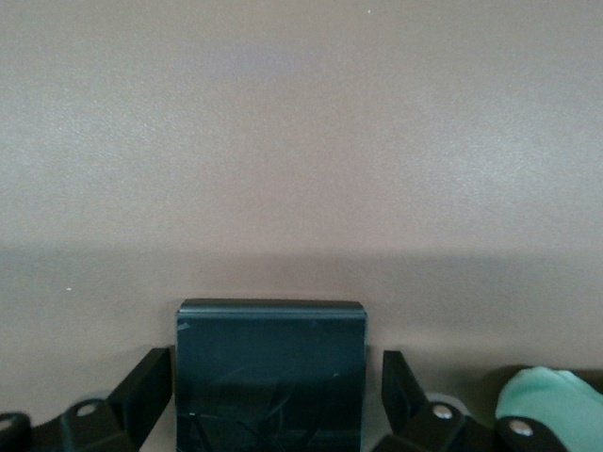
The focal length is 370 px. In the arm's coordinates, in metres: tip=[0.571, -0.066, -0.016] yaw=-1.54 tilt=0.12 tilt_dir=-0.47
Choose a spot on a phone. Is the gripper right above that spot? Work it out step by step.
Phone: pixel (270, 372)
Spot straight below the gripper: (279, 360)
Gap right in the picture ≈ -0.003 m
Gap up in the picture ≈ 0.006 m, ignoring height (the point only appears below the landing spot because of the viewpoint)
Picture right, in the arm's axes = (cos(yaw), sin(yaw)) = (cos(-1.54), sin(-1.54)) = (0.031, -1.000)
Picture up, in the arm's axes = (-sin(yaw), cos(yaw)) = (1.000, 0.031)
Move = gap right × picture right + gap up × picture up = -0.003 × (0.031, -1.000) + 0.006 × (1.000, 0.031) = (0.006, 0.003) m
New position = tip + move = (0.571, -0.066) + (0.006, 0.003) = (0.577, -0.063) m
Distance to move = √(0.006² + 0.003²) = 0.007 m
Lined up (within 0.02 m)? 0.007 < 0.02, so yes
